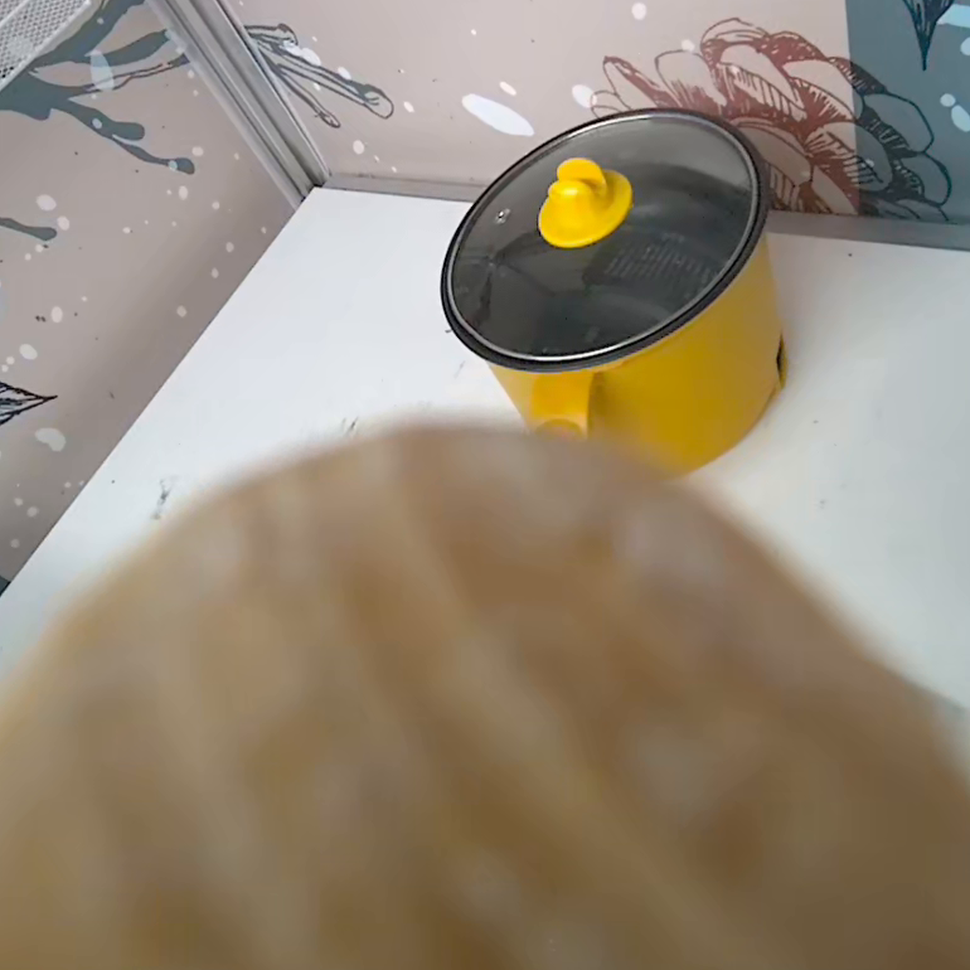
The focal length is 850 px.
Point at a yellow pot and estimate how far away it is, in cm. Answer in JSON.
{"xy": [611, 275], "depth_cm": 41.1}
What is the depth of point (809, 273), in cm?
52.3
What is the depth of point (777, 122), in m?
0.548
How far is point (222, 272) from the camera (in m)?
0.860
